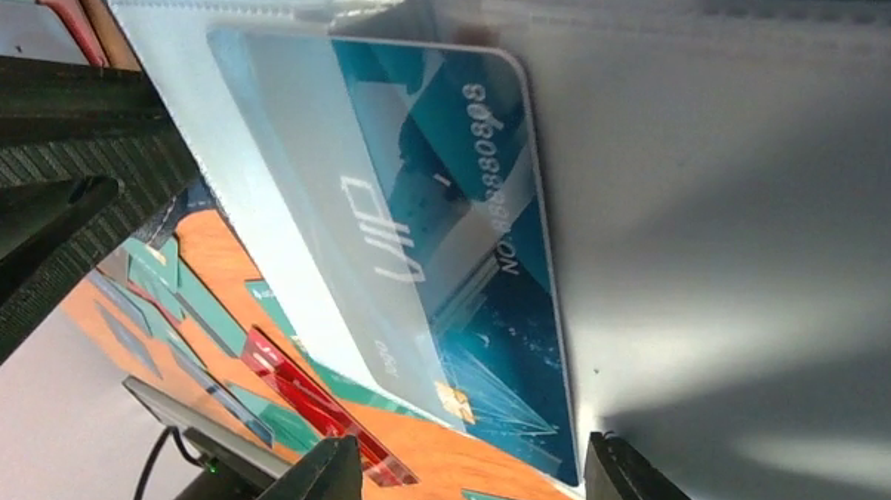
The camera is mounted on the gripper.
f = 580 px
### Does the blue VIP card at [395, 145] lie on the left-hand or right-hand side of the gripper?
left

